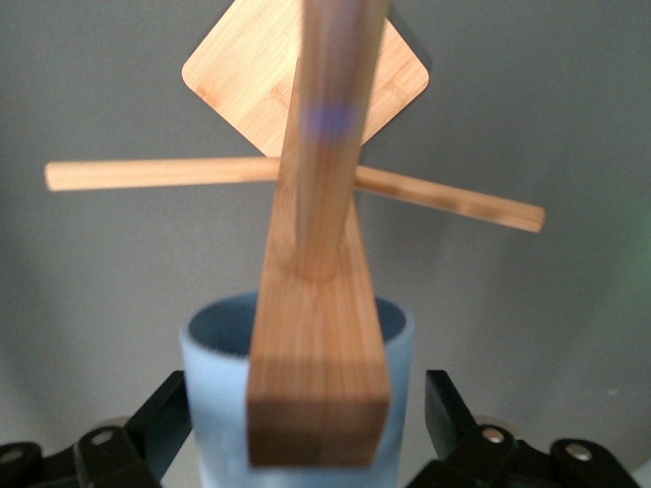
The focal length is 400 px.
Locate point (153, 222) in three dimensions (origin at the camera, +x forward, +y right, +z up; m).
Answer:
(0.427, -0.191, 0.026)

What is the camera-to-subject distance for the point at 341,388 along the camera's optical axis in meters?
0.069

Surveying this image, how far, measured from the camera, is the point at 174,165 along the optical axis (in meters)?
0.151

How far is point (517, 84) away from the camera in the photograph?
0.356m

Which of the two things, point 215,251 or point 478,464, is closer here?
point 478,464

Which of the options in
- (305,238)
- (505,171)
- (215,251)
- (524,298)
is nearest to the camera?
(305,238)

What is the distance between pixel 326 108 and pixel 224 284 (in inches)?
17.52

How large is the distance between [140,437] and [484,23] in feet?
1.222

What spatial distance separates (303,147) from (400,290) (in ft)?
1.455

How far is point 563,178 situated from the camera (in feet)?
1.351

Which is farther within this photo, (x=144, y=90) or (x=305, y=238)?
(x=144, y=90)

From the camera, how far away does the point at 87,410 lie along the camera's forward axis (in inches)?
24.32

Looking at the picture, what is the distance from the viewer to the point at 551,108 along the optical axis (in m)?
0.369

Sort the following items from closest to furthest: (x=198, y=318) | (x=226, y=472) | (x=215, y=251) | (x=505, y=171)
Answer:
1. (x=226, y=472)
2. (x=198, y=318)
3. (x=505, y=171)
4. (x=215, y=251)

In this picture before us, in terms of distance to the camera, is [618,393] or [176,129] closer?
[176,129]

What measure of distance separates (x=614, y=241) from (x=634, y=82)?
186mm

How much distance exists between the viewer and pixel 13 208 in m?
0.412

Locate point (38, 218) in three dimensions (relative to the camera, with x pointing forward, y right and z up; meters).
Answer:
(0.419, -0.312, 0.030)

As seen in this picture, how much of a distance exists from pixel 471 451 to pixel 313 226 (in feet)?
0.232

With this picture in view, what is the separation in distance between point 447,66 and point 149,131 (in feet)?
0.919

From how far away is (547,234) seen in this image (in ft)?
1.484

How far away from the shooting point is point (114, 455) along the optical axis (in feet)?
0.319

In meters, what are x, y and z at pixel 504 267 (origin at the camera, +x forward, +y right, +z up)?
(0.479, 0.215, -0.027)
